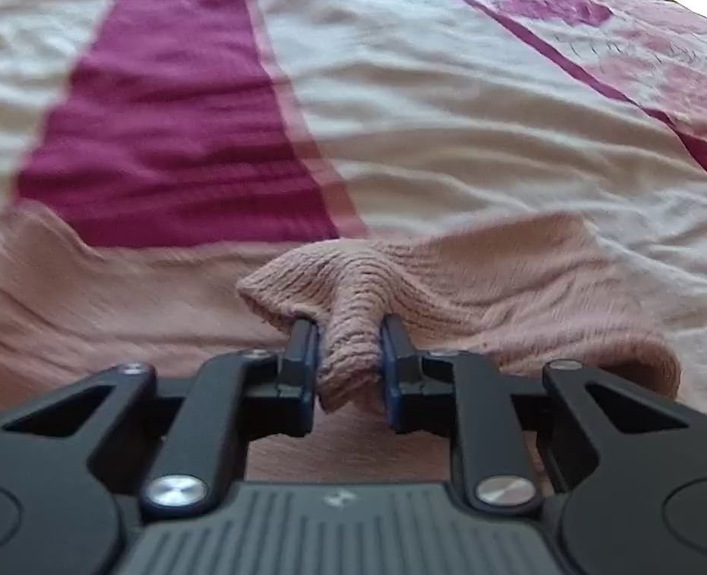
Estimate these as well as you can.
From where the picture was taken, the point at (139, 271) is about 22.8 centimetres away.
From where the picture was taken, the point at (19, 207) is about 28.3 centimetres away.
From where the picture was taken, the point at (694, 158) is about 26.0 centimetres away.
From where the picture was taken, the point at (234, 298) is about 21.7 centimetres away.
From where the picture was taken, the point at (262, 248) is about 23.9 centimetres away.
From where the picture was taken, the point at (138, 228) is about 25.3 centimetres away.
